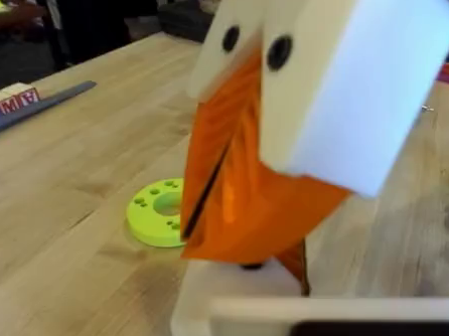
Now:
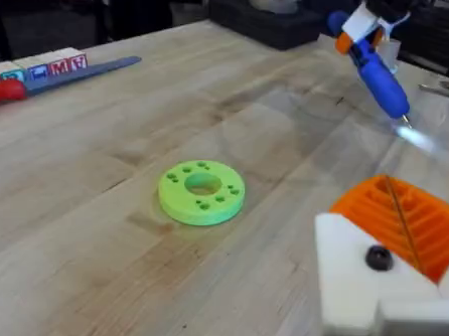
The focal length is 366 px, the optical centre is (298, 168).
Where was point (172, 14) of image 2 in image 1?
[129, 29]
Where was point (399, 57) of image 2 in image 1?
hidden
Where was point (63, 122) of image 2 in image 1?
[21, 162]
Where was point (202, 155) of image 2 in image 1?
[170, 173]
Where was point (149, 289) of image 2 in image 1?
[129, 321]
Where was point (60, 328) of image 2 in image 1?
out of view
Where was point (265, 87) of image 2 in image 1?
hidden
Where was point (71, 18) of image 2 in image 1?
[26, 48]
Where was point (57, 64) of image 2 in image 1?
[7, 103]
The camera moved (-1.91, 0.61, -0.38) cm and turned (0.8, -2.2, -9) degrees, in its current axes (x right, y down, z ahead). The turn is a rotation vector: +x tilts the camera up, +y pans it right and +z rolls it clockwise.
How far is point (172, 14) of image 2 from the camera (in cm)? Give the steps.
Same point in image 1: (129, 29)
Lens distortion: small
Without the rotation = (129, 29) rotated by (-0.8, 2.2, 9) degrees = (169, 14)
Disparity in x = 169 − 172 = -3 px, too small to triangulate
Depth ≈ 243.5 cm
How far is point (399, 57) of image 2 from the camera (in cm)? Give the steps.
Same point in image 1: hidden, so can't triangulate
Depth ≈ 175.6 cm
